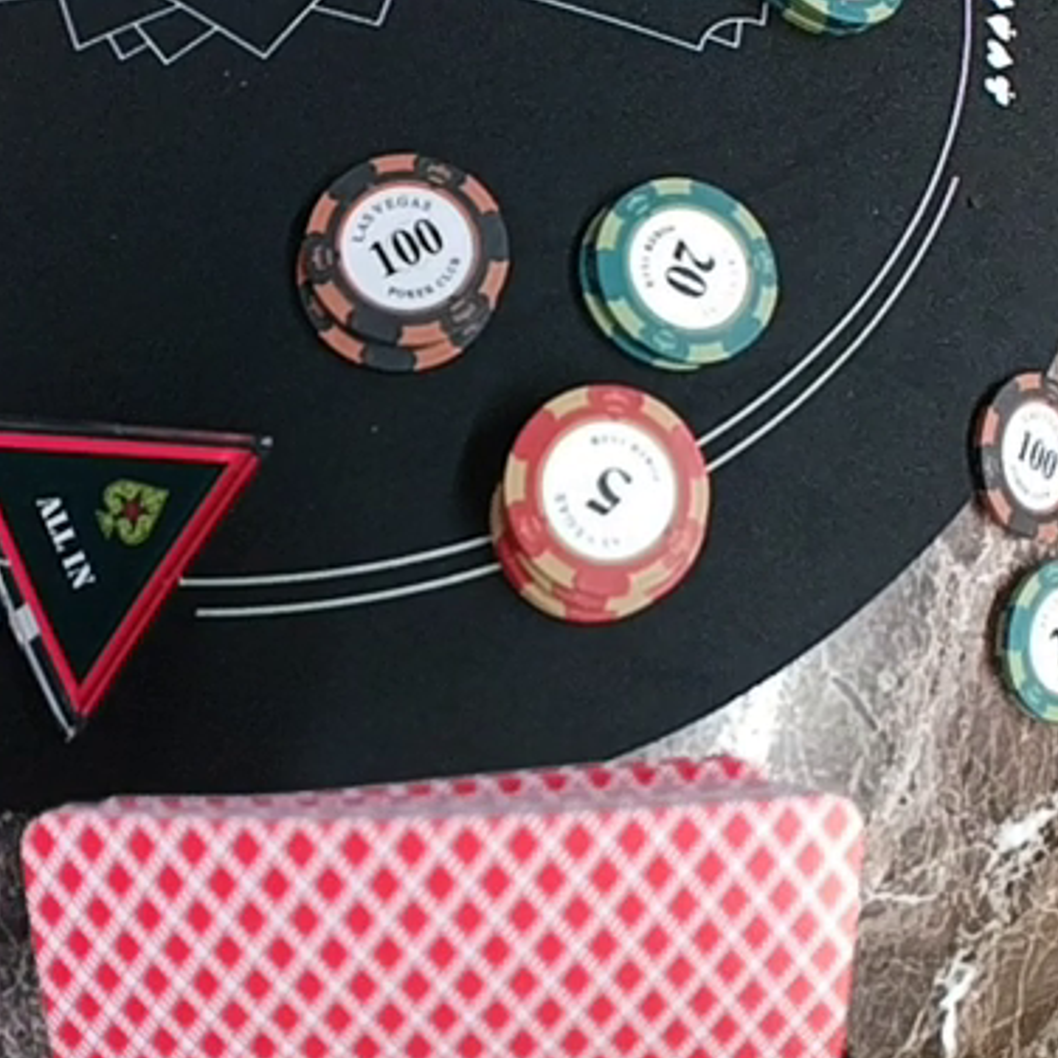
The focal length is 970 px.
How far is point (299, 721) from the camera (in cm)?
18.6
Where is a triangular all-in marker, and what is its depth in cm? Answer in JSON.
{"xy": [94, 547], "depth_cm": 17.9}
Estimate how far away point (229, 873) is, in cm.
6.6
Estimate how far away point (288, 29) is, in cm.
18.6
